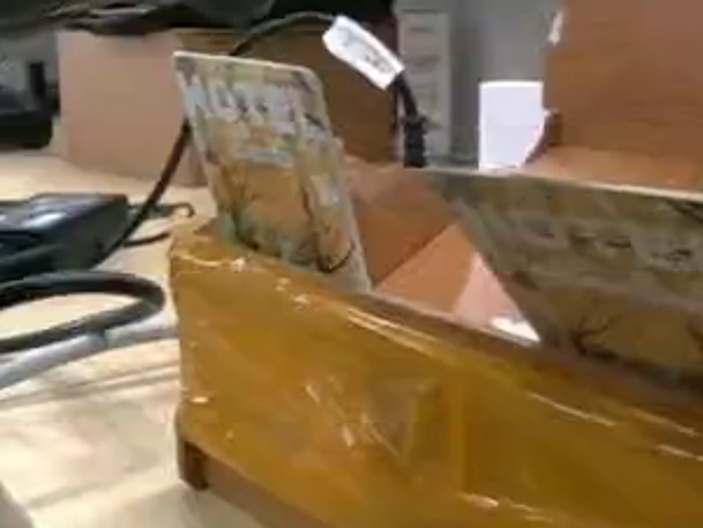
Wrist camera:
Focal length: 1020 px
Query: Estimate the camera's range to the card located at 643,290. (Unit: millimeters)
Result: 151
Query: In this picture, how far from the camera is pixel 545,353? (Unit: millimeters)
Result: 182
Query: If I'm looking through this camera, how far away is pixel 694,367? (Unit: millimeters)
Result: 160
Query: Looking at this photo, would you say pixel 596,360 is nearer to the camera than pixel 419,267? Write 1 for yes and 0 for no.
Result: 1
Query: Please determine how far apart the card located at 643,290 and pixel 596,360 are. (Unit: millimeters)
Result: 28
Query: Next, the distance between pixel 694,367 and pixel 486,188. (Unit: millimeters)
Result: 44
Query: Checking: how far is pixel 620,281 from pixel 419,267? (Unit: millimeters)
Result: 166
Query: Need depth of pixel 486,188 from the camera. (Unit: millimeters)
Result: 156
